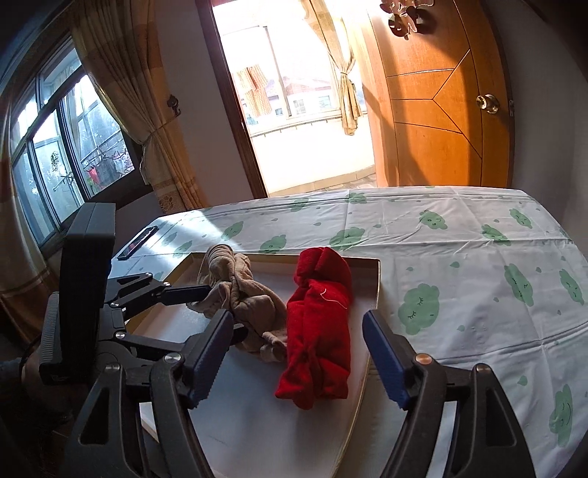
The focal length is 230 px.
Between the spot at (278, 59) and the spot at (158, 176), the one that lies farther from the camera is the spot at (278, 59).
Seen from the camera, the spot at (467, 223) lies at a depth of 29.3 cm.
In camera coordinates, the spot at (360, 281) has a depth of 25.1 cm.
